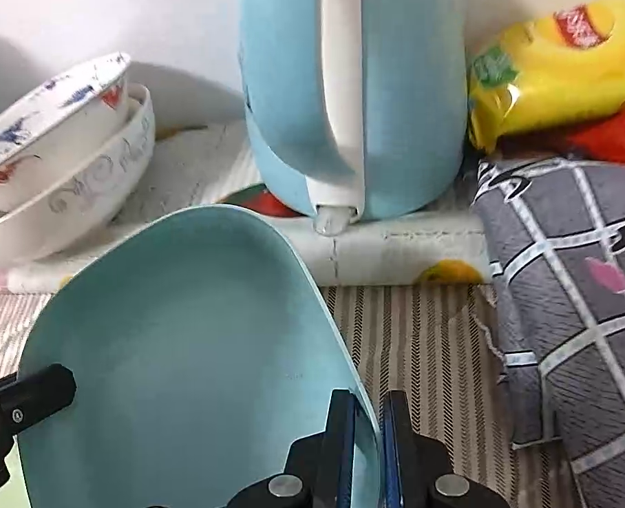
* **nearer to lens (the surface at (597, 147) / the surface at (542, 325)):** the surface at (542, 325)
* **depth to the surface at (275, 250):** 15 centimetres
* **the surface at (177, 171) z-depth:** 34 centimetres
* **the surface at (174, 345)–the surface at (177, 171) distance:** 22 centimetres
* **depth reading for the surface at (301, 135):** 16 centimetres
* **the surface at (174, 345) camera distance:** 16 centimetres
